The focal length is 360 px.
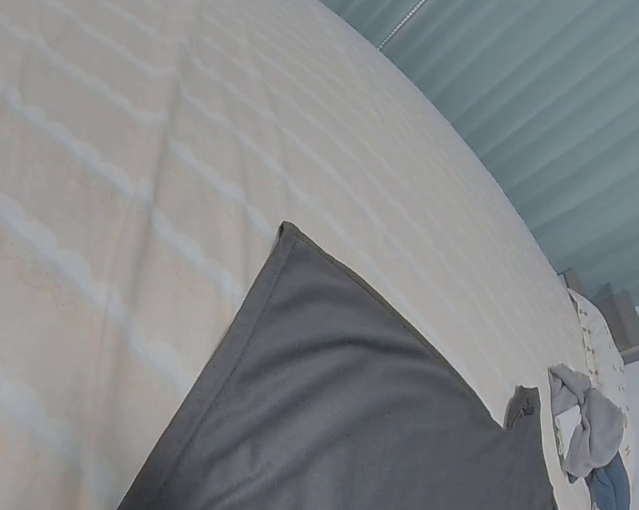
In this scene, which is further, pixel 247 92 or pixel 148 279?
pixel 247 92

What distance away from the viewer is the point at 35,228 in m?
0.17

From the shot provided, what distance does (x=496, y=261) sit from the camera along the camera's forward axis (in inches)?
29.63

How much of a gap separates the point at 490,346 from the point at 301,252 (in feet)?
1.21

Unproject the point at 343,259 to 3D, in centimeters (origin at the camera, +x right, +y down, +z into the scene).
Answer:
(2.3, 0.4, 35.5)

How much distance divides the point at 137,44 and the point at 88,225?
0.27 m

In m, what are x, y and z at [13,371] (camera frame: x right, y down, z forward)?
(-0.144, 0.049, 0.121)

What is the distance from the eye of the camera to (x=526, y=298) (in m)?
0.82

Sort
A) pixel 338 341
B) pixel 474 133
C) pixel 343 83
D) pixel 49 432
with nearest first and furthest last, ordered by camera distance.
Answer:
pixel 49 432
pixel 338 341
pixel 343 83
pixel 474 133

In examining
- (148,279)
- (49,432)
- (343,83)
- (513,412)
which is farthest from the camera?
(343,83)

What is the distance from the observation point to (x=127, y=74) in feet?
0.99

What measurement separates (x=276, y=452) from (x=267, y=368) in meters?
0.06

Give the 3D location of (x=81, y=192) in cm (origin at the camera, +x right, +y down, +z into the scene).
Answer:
(-14.9, -4.9, 20.2)

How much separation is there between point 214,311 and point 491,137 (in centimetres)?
163.5

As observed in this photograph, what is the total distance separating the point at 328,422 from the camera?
0.777 feet

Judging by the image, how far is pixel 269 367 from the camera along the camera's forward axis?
225 millimetres

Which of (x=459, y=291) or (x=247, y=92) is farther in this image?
(x=459, y=291)

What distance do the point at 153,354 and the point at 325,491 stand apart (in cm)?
14.6

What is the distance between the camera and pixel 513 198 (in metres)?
1.66

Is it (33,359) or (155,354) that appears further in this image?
(155,354)

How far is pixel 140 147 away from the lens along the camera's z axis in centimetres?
25.7

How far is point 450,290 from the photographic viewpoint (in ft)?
1.64

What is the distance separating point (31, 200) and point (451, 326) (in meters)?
0.45
